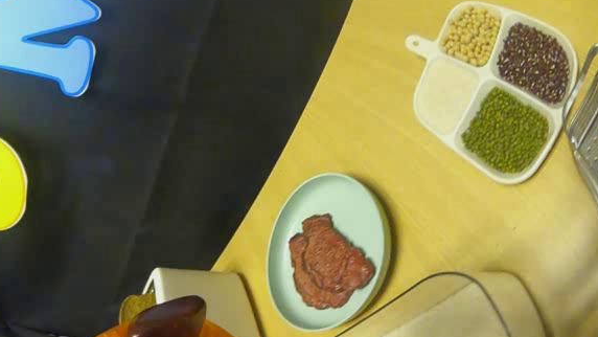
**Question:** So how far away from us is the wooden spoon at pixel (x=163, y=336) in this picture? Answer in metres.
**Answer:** approximately 0.085 m

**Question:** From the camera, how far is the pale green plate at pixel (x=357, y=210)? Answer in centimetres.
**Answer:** approximately 42.1 cm

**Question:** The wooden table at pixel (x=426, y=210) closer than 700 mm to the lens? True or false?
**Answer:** true

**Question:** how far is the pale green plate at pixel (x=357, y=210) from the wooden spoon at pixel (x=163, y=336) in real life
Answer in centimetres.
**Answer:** approximately 35.5 cm

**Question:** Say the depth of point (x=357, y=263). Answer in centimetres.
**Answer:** approximately 40.1 cm

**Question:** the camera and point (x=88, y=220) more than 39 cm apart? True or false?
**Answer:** true

